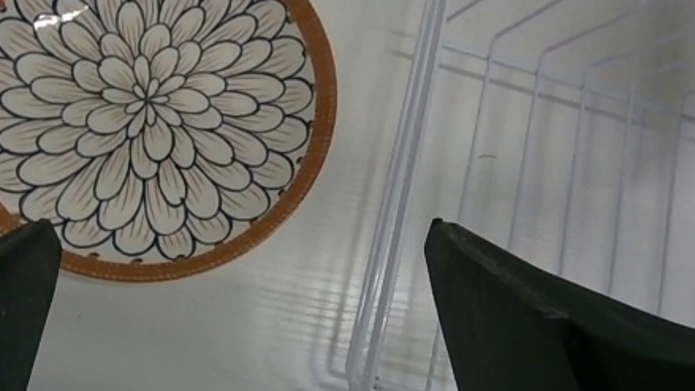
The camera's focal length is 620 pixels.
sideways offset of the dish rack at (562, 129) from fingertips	right 19 centimeters
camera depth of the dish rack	38 centimeters
